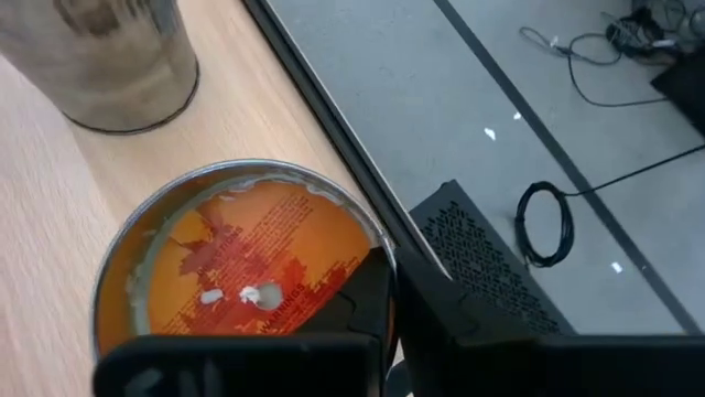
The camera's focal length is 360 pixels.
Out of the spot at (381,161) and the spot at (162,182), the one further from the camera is the spot at (381,161).
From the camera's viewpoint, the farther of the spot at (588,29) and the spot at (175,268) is the spot at (588,29).
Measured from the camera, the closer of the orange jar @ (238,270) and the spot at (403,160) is the orange jar @ (238,270).
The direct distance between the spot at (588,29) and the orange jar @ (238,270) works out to 87.2 inches.
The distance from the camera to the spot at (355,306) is 2.7 inches.
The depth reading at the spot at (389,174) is 51.2 inches.
